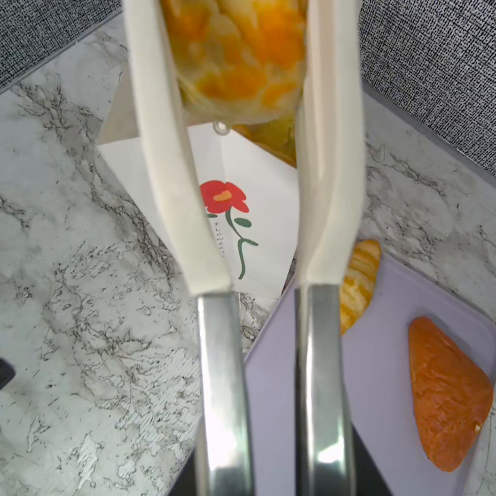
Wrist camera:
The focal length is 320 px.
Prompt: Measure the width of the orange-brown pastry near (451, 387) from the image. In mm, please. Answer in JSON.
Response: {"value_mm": 83}

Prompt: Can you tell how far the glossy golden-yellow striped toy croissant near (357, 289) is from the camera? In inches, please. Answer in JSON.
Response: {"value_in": 14.0}

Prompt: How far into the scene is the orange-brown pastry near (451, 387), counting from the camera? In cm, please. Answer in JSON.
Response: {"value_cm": 33.5}

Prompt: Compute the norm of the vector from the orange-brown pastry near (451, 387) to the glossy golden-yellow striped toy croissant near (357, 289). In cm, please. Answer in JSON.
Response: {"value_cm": 13.6}

